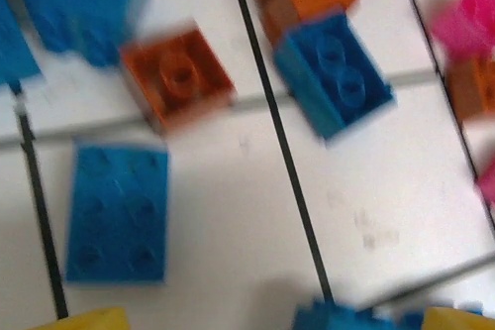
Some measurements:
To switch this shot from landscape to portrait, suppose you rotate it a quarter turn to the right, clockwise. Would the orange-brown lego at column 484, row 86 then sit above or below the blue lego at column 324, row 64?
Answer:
Below.
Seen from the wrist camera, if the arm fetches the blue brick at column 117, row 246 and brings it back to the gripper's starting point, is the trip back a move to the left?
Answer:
No.
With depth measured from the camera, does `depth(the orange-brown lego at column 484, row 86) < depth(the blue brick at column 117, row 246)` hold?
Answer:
No.
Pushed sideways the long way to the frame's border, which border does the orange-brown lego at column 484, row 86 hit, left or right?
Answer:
Left.
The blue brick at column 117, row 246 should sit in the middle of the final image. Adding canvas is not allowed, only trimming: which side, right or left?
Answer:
Right.
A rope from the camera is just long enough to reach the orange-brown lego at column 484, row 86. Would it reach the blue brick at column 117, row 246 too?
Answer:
Yes.
